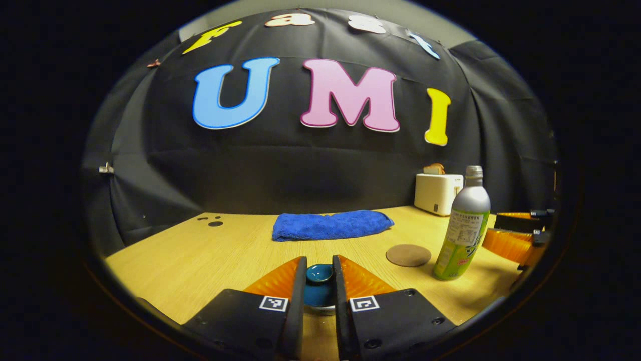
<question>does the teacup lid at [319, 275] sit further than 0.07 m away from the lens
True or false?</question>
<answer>True.</answer>
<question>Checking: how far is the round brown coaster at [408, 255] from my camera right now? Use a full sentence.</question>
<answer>Relative to the camera, the round brown coaster at [408, 255] sits at a depth of 0.249 m.</answer>
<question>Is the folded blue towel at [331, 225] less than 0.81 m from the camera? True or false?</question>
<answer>True.</answer>
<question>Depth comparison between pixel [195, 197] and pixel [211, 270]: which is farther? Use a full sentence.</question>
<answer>Given pixel [195, 197] and pixel [211, 270], the farther one from the lens is pixel [195, 197].</answer>
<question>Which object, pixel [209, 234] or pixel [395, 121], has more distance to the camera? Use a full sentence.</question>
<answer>Between pixel [209, 234] and pixel [395, 121], the object deeper in the scene is pixel [395, 121].</answer>
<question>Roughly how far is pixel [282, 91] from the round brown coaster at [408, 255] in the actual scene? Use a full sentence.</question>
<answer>Pixel [282, 91] and the round brown coaster at [408, 255] are 0.625 m apart.</answer>
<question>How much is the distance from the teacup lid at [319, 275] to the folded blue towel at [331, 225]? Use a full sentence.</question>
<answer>The vector from the teacup lid at [319, 275] to the folded blue towel at [331, 225] has a length of 0.280 m.</answer>
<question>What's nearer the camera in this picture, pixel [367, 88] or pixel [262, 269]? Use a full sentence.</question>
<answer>Comparing how far pixel [367, 88] and pixel [262, 269] are from the camera, the nearer is pixel [262, 269].</answer>
